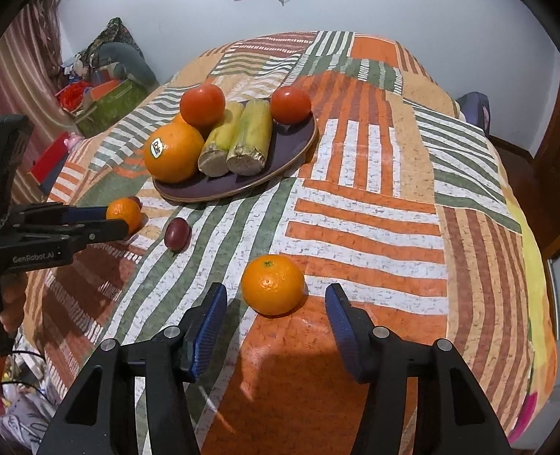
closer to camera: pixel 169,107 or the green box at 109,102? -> pixel 169,107
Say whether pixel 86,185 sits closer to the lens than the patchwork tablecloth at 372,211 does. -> nope
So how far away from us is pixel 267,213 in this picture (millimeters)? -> It's roughly 166 mm from the lens.
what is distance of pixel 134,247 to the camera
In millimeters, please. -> I'd estimate 168 mm.
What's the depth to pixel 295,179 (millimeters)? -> It's roughly 185 mm from the lens.
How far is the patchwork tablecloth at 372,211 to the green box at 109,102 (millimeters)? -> I'd say 1605 mm.
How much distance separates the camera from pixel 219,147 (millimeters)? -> The camera is 190 mm from pixel 219,147.
